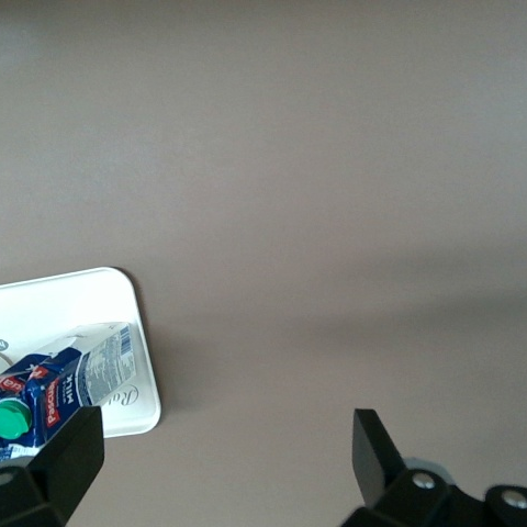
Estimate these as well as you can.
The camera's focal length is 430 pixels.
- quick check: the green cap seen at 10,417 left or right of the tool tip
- Left.
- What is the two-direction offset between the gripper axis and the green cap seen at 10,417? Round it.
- 19 cm left, 9 cm down.
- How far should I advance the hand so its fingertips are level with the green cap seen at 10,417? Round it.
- About 17 cm.
